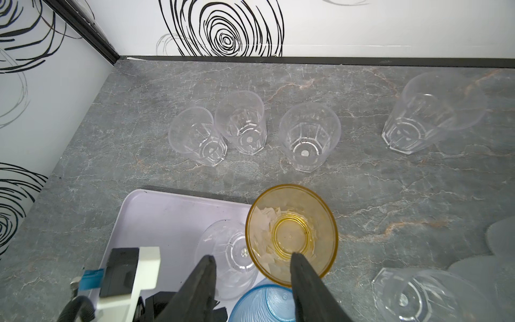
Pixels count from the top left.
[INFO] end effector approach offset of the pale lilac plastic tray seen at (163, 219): 20.5 cm.
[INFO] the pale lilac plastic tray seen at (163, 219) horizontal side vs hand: Left.
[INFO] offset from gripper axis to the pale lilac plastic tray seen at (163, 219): 16.8 cm to the left, 16.8 cm down.
